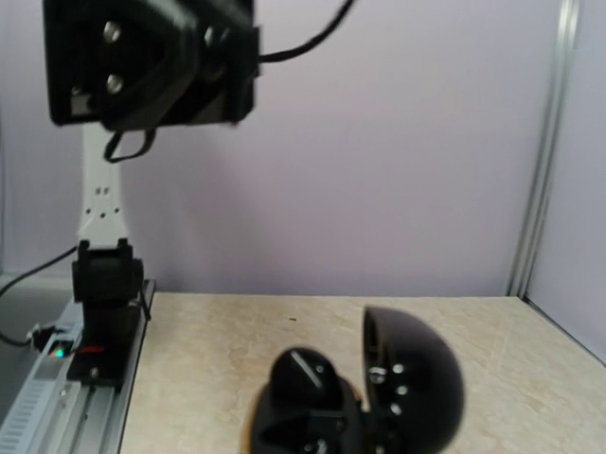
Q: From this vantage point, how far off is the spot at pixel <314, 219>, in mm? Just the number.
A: 860
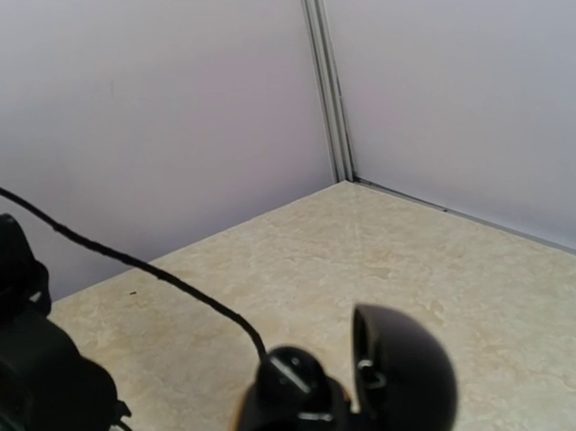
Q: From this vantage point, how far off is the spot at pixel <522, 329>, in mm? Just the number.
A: 498
